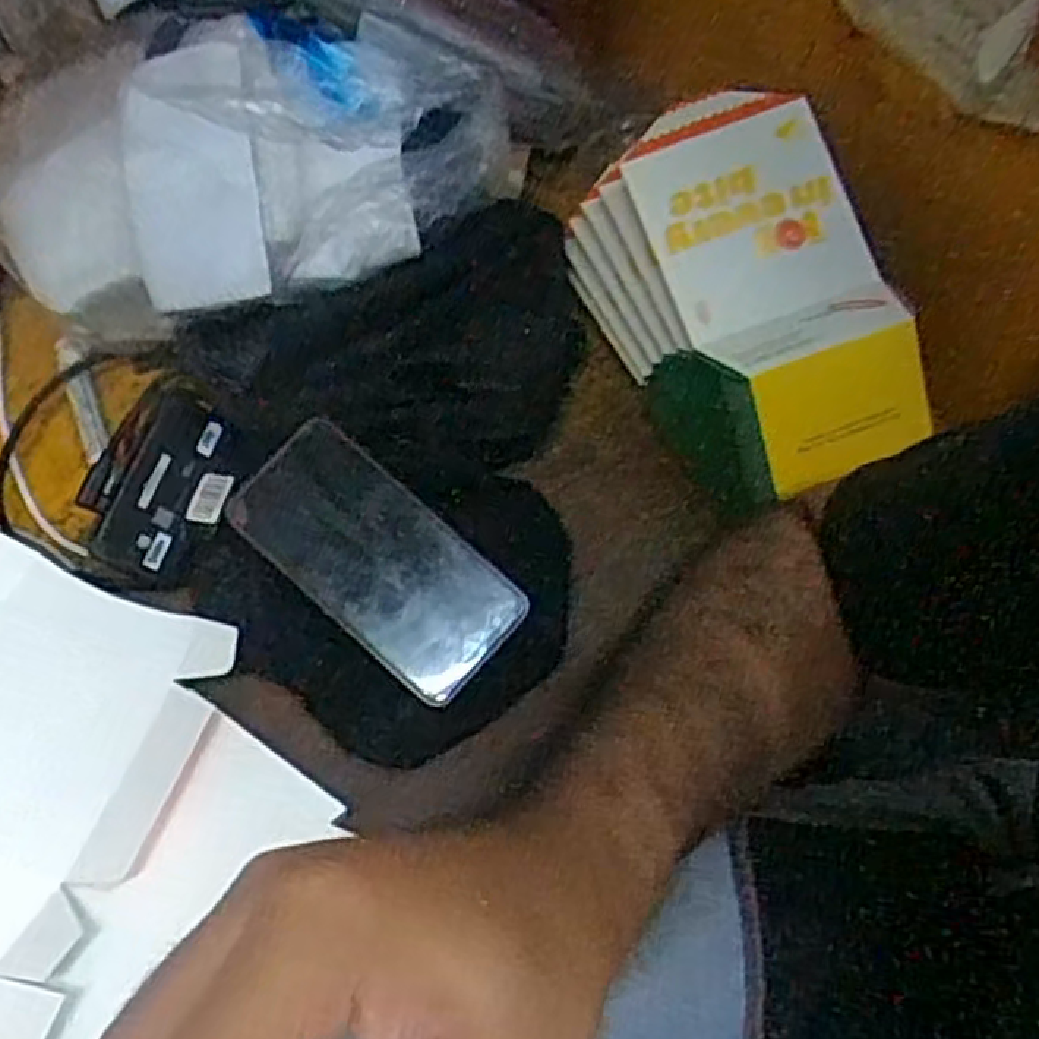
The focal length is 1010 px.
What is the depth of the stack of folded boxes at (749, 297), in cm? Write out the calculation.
Edge pixels: (657, 118), (833, 482)
True span parallel to the image plane ~ 22.6 cm
Apparent span = sqrt((833 - 657)**2 + (482 - 118)**2) = 404 px
Depth = focal length * true span / apparent span = 1010 * 22.6 / 404 = 56.5 cm
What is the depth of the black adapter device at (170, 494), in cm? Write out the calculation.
Edge pixels: (211, 409), (103, 563)
True span parallel to the image plane ~ 10.5 cm
Apparent span = sqrt((211 - 103)**2 + (563 - 409)**2) = 188 px
Depth = focal length * true span / apparent span = 1010 * 10.5 / 188 = 56.4 cm
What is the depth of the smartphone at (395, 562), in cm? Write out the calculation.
Edge pixels: (265, 463), (487, 662)
True span parallel to the image plane ~ 16.2 cm
Apparent span = sqrt((487 - 265)**2 + (662 - 463)**2) = 298 px
Depth = focal length * true span / apparent span = 1010 * 16.2 / 298 = 54.9 cm
